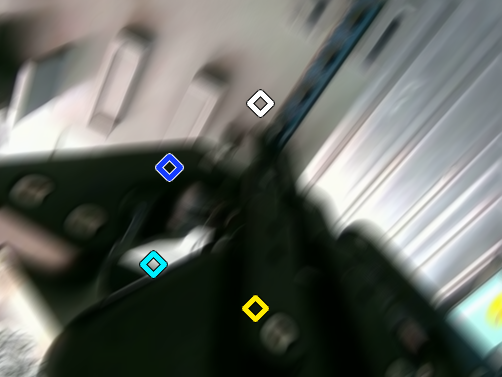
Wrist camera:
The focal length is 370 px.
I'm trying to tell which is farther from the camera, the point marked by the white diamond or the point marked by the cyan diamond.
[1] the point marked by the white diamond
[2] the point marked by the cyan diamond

2

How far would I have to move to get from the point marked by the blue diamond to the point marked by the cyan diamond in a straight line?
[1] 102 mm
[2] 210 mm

2

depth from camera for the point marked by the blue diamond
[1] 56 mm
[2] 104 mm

2

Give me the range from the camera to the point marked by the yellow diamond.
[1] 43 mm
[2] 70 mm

2

